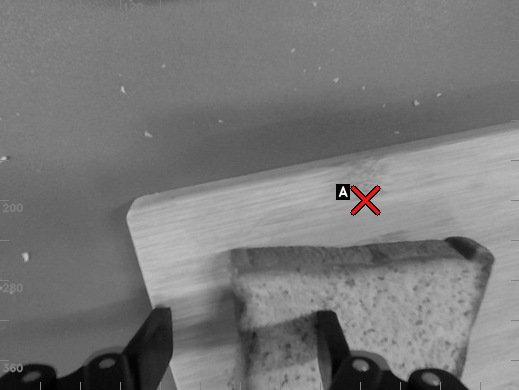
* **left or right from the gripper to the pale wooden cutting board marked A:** right
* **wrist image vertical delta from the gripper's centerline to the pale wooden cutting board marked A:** up 5.6 cm
